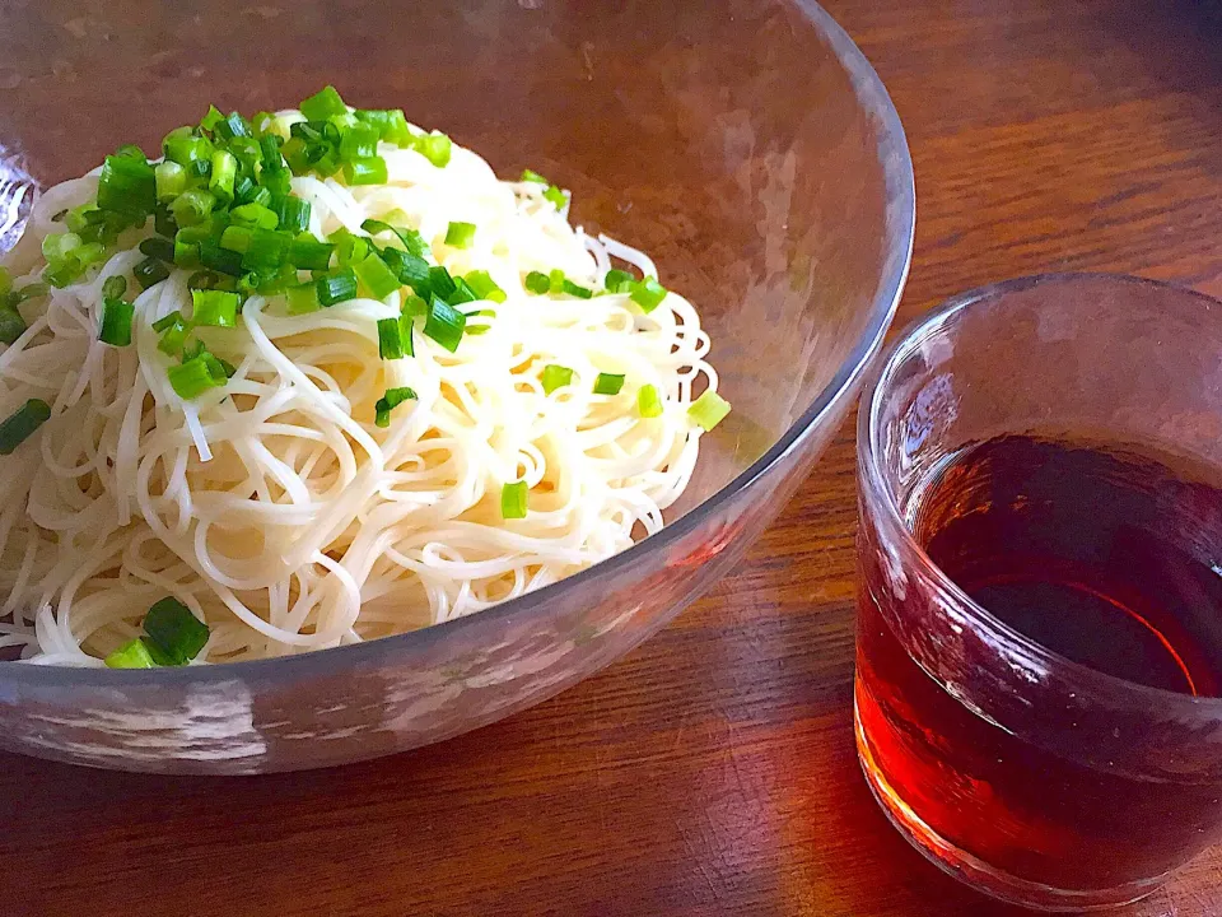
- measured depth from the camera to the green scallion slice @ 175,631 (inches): 11.1
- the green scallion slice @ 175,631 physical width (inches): 0.3
